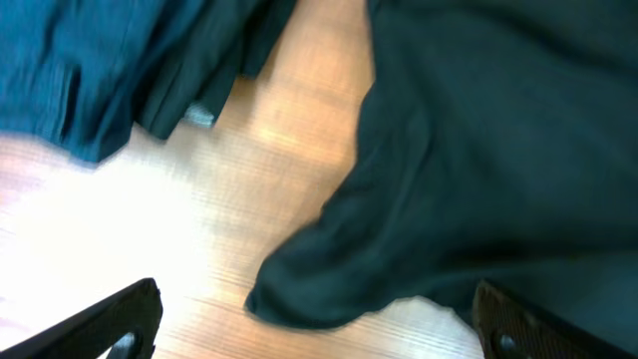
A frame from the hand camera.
[request] I want to know the distance between the gripper fingertips and the dark fabric at pixel <222, 51>. [mm] Tell me briefly.
[reply] I'd put it at 166 millimeters.
[request] What's the approach-axis offset to the teal-blue garment at pixel <83, 46> from the fingertips (mm)? Tell me briefly.
[reply] Roughly 99 millimeters.
[request] what's the forward distance to the black garment at pixel <488, 189> from the fingertips along the gripper's axis
[mm] Tell me briefly.
[reply] Looks like 175 millimeters.
[request] Which one, up or down in the camera frame, makes the tool point straight at the teal-blue garment at pixel <83, 46>? Tell me briefly.
[reply] Up, as the camera sees it.
